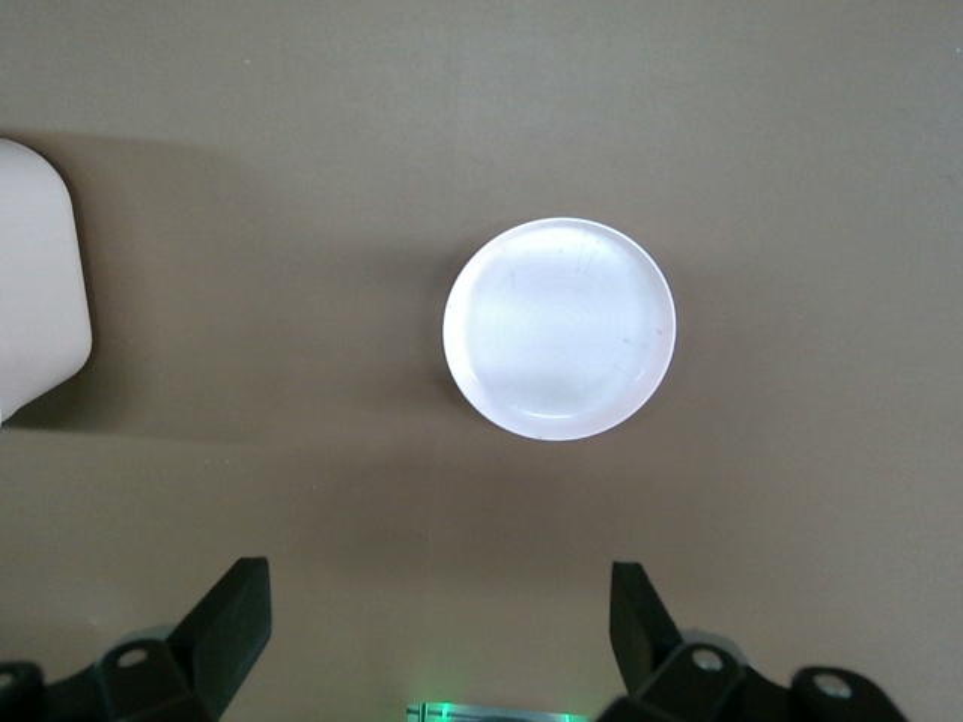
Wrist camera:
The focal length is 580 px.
Work out how far the pink plate is from the camera's viewpoint. -> 0.481 meters
For a two-finger grasp, how wide is the pink plate? -> 0.187 meters
What is the depth value of the box? -> 0.418 meters
